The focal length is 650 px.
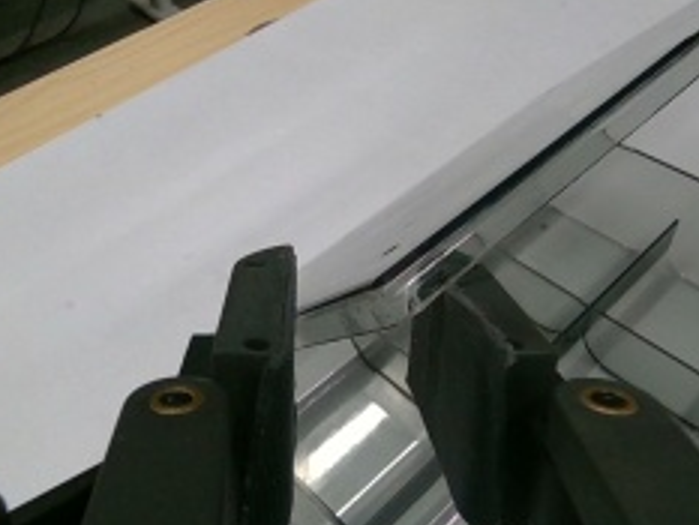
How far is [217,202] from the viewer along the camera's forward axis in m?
0.305

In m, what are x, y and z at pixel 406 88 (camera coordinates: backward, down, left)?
(-0.364, -0.095, -0.030)

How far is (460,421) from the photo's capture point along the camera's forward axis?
8.4 cm

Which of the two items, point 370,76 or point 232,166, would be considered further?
point 370,76

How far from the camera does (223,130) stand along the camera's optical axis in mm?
343

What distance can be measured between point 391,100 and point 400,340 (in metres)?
0.160

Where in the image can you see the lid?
(574,118)

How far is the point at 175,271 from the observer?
0.276 m

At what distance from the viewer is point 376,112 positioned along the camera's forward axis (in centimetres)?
35.1

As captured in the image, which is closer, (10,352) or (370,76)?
(10,352)

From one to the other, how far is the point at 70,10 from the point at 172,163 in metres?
1.618

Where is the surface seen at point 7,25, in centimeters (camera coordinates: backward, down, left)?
(-164.5, -60.8, 87.9)

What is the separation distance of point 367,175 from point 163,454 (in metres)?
0.264

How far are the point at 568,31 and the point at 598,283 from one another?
7.84 inches

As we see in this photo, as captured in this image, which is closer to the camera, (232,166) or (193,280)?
(193,280)

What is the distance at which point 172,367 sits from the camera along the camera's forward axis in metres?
0.244

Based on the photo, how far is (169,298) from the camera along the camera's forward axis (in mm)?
266

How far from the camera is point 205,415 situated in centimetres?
6.7
